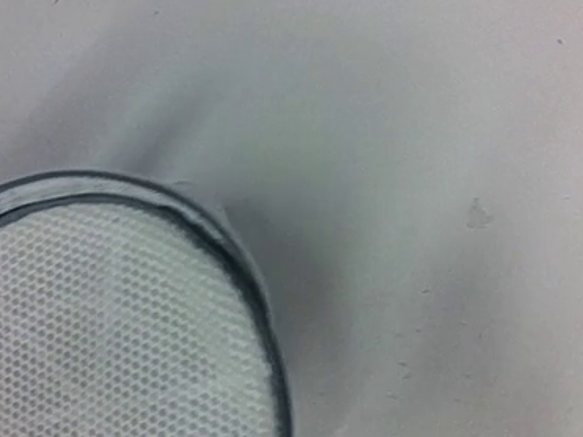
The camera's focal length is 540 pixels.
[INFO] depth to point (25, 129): 0.42 m
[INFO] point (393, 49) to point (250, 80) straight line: 0.11 m
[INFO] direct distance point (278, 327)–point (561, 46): 0.29 m
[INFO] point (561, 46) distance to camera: 0.36 m
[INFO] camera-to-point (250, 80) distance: 0.39 m
